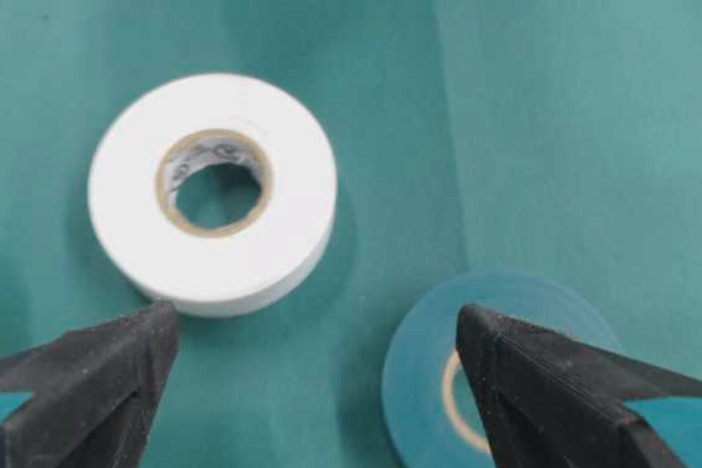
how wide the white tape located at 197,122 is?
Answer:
7.5 centimeters.
